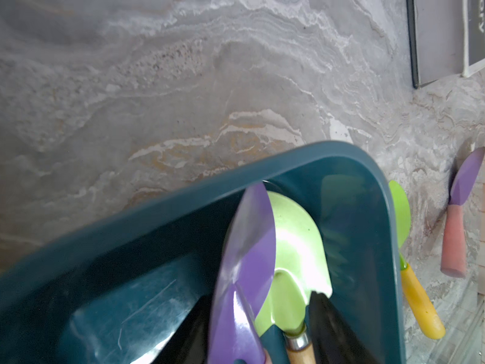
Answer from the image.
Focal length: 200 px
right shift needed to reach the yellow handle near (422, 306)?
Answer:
Yes.
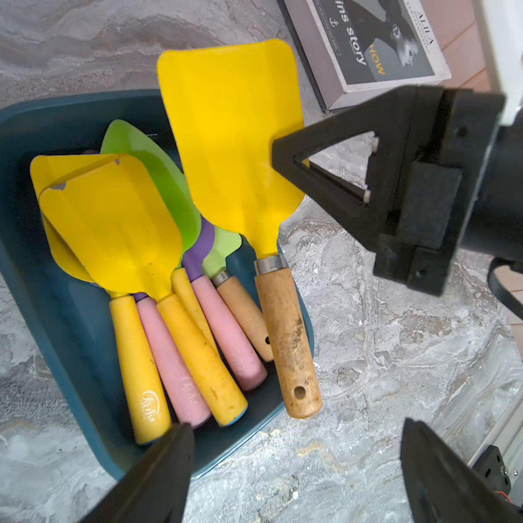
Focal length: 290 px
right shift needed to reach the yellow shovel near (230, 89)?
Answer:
No.
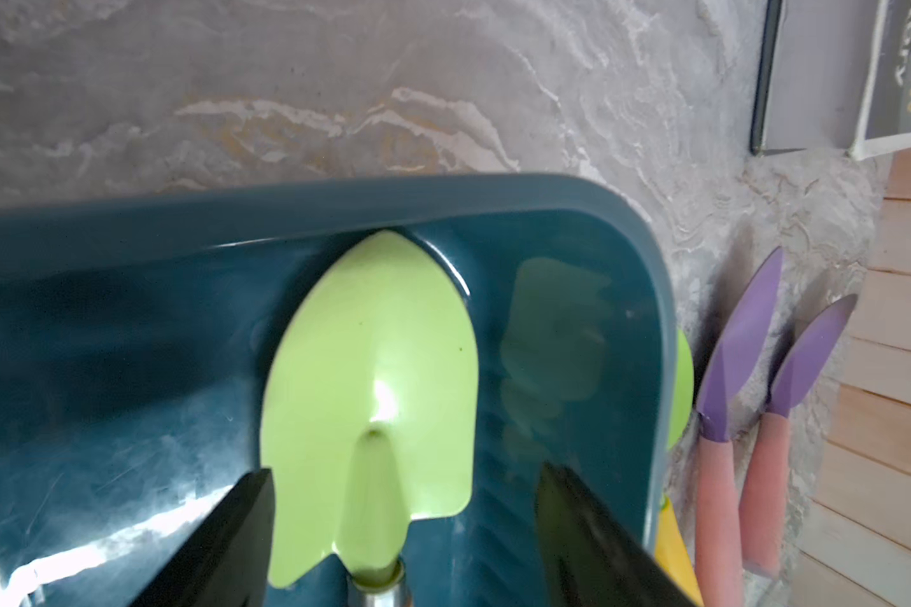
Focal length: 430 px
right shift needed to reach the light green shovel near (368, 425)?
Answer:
No.
